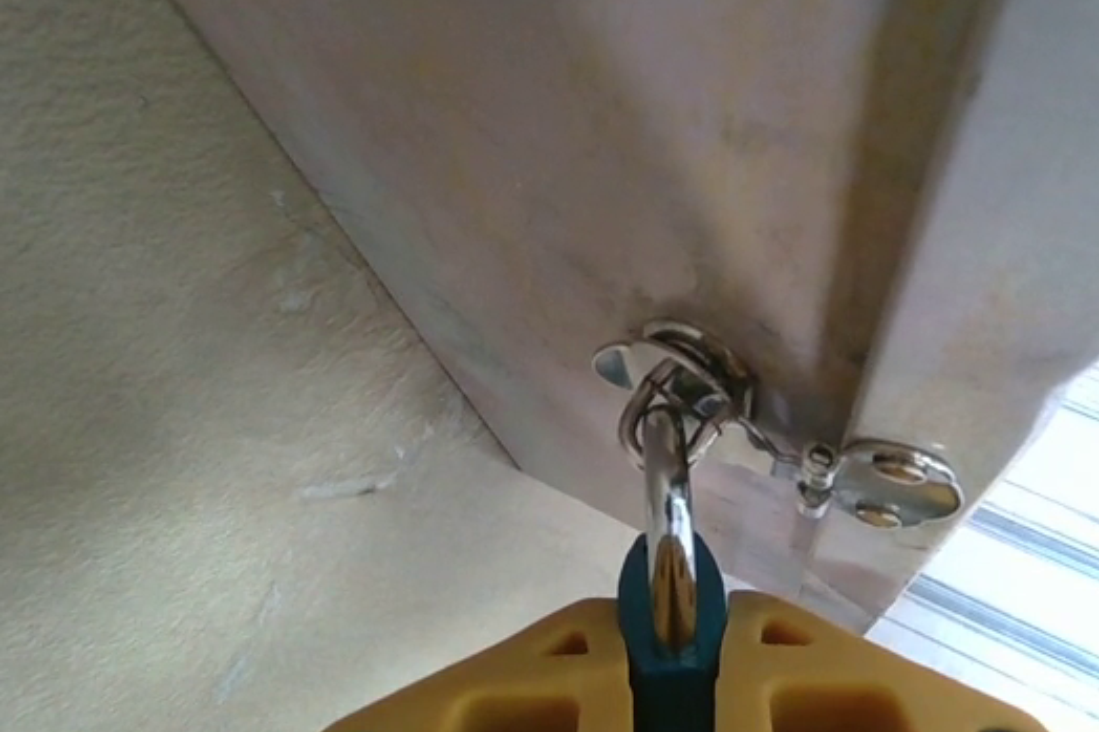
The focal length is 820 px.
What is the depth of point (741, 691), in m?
0.069
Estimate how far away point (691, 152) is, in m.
0.052
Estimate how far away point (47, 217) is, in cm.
7.3
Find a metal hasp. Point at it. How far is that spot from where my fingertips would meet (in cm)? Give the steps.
Where the fingertips would meet: pixel (669, 637), depth ≈ 9.4 cm
Metal hasp: pixel (678, 370), depth ≈ 7.7 cm
Forward = object depth - fingertip depth = 7.7 - 9.4 = -1.7 cm
Right of the fingertips ≈ 0.1 cm
Down from the fingertips ≈ -3.1 cm
Total distance = sqrt(forward^2 + right^2 + down^2) = sqrt((-1.7)^2 + 0.1^2 + (-3.1)^2) = 3.5 cm
